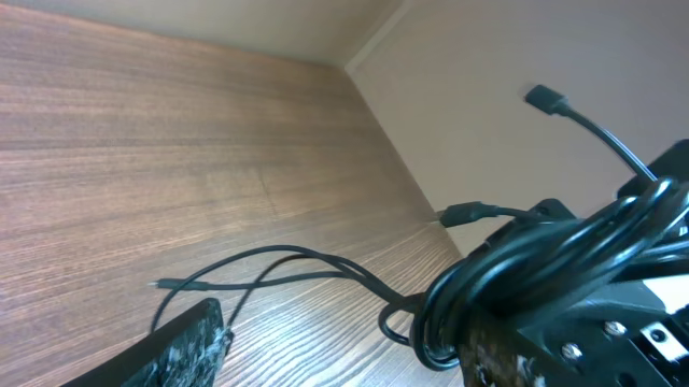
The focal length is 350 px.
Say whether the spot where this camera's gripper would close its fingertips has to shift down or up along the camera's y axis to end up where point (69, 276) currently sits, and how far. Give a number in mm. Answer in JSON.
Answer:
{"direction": "down", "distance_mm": 49}

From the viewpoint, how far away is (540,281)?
9.9cm

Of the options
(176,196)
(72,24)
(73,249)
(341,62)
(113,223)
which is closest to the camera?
(73,249)

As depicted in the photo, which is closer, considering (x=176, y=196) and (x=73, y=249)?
(x=73, y=249)

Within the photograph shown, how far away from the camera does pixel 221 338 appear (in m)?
0.094

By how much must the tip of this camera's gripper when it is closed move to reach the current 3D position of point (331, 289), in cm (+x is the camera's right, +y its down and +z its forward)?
(-2.1, 11.8, 46.0)

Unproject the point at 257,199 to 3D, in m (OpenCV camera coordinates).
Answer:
(-0.139, 0.008, 0.556)

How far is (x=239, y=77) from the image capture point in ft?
2.253

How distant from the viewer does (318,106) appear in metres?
0.819

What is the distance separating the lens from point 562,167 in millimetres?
729

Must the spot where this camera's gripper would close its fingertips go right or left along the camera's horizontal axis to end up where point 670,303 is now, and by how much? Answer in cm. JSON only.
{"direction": "right", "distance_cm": 14.7}

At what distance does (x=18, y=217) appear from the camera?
0.345 meters

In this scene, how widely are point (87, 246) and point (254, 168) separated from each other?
0.270 metres

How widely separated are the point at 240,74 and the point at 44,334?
532mm

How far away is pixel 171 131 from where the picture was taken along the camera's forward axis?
1.694ft

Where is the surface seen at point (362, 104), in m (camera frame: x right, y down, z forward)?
(0.048, -0.250, 0.972)

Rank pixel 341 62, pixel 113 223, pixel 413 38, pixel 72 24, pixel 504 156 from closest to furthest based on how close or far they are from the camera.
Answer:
pixel 113 223
pixel 72 24
pixel 504 156
pixel 413 38
pixel 341 62

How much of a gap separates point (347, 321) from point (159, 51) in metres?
0.546

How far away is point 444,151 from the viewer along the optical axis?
882 mm

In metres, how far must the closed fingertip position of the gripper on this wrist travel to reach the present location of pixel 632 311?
0.139

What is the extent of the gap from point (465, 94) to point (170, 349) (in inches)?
34.29

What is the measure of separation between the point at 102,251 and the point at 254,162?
0.883 ft

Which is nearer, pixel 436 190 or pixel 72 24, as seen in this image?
pixel 72 24

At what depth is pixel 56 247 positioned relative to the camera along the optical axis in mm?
352

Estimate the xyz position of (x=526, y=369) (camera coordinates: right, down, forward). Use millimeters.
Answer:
(33, 31, 62)

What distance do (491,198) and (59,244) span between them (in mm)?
798

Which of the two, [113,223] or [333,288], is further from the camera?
[333,288]
